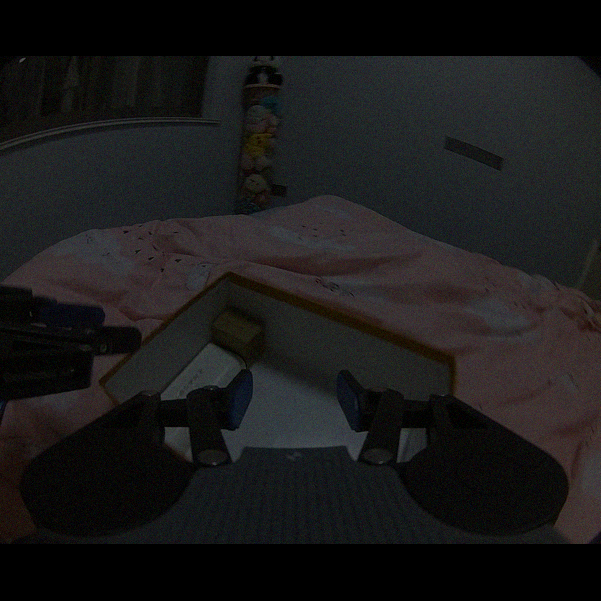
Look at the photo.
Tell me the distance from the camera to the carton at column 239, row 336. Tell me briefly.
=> About 36.3 cm from the camera.
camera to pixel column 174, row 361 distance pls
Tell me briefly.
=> Its depth is about 31.7 cm.
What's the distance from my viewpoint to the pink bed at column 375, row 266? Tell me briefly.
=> It's about 59.9 cm away.
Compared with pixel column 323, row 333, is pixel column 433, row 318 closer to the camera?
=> no
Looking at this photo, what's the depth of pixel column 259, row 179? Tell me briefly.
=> Estimated at 198.9 cm.
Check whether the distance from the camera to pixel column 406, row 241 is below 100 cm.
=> yes
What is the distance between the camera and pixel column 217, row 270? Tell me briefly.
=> Somewhere near 51.8 cm.
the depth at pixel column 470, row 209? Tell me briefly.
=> Roughly 155.5 cm from the viewpoint.
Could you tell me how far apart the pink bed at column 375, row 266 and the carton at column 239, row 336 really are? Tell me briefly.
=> Estimated: 36.9 cm.
